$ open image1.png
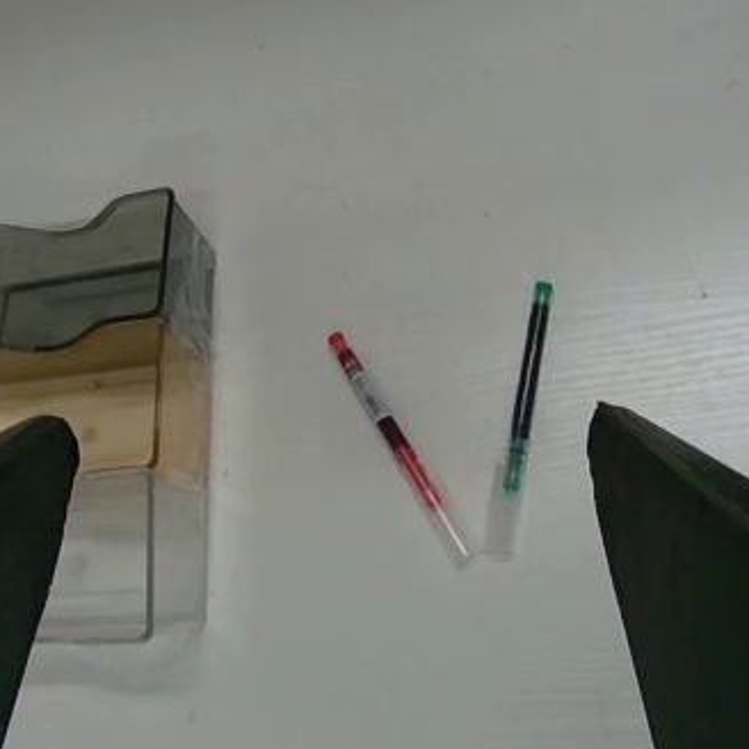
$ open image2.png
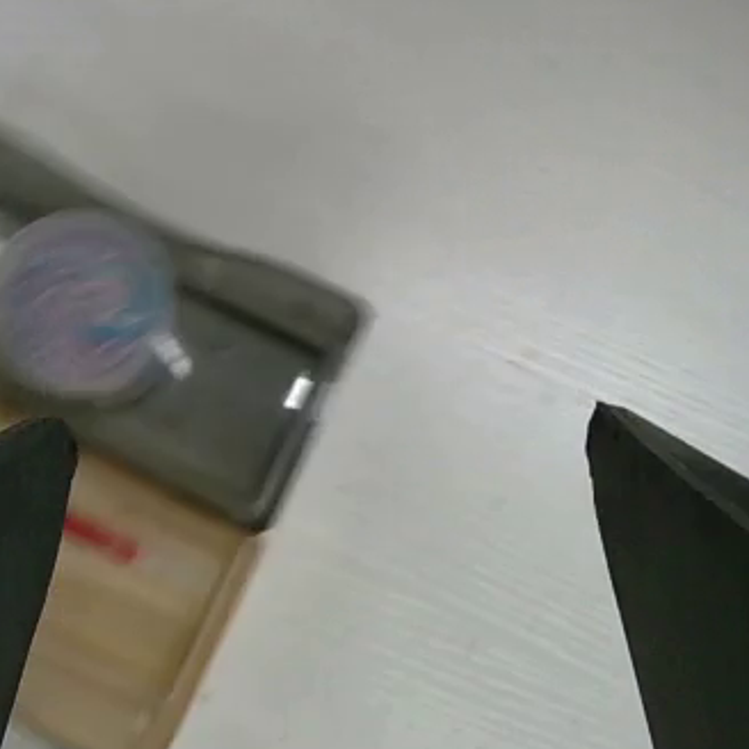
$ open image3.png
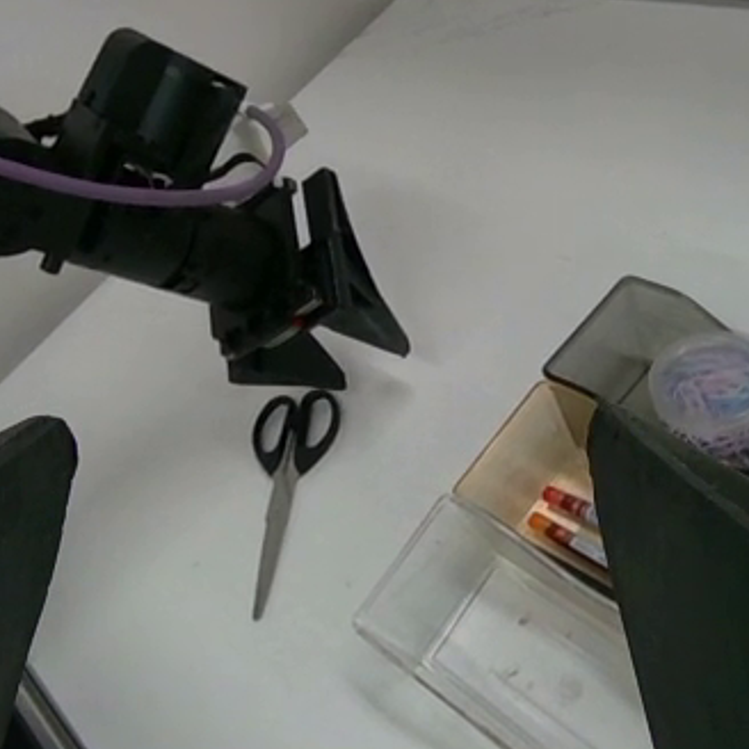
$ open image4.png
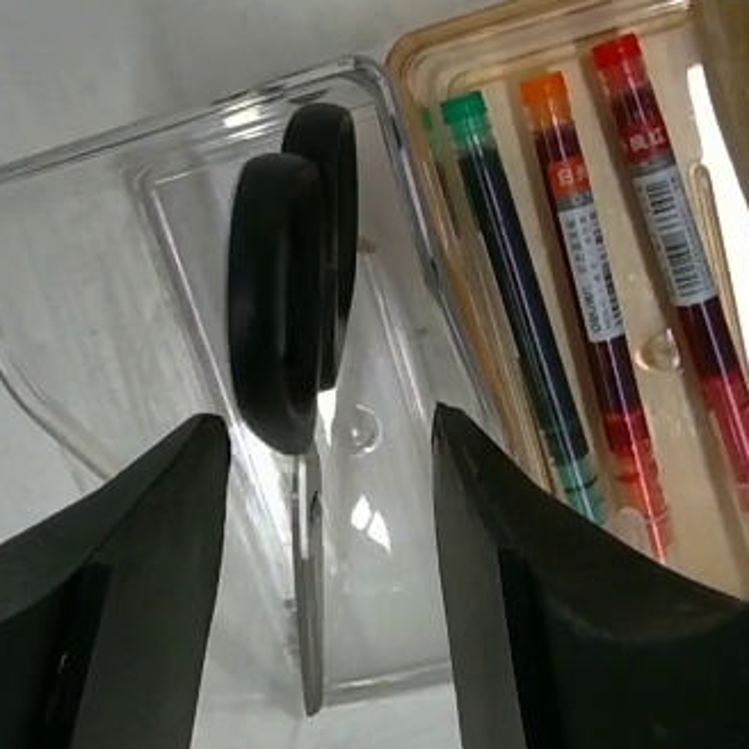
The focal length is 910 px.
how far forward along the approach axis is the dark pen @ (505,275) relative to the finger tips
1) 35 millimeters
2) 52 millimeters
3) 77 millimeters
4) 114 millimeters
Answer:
2
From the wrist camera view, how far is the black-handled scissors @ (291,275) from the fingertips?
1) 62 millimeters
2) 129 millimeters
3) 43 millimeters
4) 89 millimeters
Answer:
3
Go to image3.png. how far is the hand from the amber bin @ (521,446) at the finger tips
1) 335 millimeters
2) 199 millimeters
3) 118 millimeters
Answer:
1
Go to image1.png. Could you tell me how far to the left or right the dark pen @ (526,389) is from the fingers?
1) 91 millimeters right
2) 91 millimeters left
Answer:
1
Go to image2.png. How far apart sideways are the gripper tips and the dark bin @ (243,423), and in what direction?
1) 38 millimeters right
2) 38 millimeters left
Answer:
2
